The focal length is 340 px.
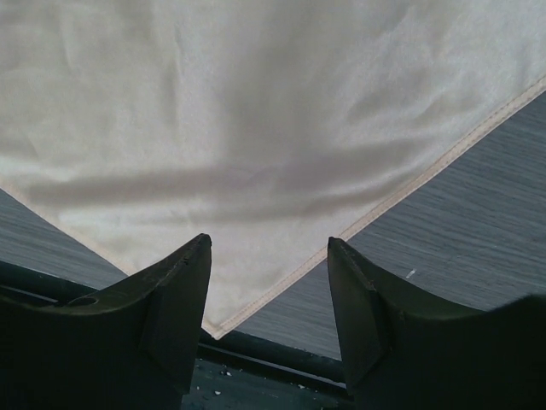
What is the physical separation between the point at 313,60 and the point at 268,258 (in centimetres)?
12.5

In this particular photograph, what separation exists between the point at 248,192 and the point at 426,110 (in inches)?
4.27

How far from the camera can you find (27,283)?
0.847 ft

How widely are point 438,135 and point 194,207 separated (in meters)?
0.149

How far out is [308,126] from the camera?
18.4cm

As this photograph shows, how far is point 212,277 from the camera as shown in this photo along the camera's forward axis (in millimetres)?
236

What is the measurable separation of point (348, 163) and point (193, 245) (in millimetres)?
104

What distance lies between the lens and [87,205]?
21.8 centimetres

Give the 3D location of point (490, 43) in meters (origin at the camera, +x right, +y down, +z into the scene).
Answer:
(0.104, -0.077, 0.159)

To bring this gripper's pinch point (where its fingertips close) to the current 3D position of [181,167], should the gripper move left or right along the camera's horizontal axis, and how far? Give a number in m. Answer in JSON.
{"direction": "left", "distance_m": 0.053}

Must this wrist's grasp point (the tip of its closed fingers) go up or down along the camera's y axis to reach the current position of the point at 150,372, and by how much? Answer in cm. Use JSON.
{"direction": "down", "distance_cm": 2.1}

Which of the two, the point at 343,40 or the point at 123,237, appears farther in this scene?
the point at 123,237

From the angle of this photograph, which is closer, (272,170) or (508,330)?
(508,330)

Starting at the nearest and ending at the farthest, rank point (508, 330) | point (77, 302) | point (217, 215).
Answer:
point (508, 330), point (77, 302), point (217, 215)

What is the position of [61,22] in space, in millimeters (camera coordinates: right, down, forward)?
(-110, -94, 171)

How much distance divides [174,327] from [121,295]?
0.022m

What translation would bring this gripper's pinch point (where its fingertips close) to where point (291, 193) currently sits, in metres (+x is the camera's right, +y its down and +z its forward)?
(0.013, -0.025, 0.053)

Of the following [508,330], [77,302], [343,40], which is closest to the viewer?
[508,330]

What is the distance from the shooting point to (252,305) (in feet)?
0.799

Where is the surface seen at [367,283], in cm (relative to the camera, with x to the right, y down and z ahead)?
(2.6, 2.2, 9.2)

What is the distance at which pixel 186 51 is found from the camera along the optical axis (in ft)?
0.564

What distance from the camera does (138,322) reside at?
70 mm

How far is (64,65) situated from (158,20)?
0.197 feet

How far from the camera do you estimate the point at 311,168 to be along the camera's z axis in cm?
19.4

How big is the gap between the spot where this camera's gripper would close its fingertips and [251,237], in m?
0.070

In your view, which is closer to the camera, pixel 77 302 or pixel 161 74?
pixel 77 302

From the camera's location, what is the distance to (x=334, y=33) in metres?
0.163
